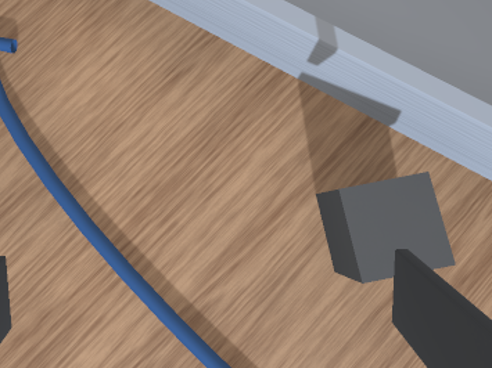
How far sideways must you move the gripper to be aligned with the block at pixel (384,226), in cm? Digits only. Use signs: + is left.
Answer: -6.1
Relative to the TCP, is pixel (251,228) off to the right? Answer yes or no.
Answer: yes
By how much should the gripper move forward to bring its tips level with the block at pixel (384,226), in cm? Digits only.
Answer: 3.4
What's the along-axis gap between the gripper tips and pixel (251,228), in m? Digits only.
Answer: 0.063
